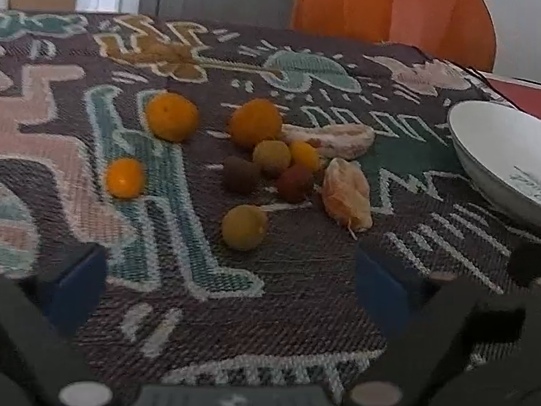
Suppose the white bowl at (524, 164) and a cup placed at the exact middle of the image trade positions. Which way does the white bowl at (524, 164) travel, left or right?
left
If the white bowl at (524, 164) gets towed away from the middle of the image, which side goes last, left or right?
left
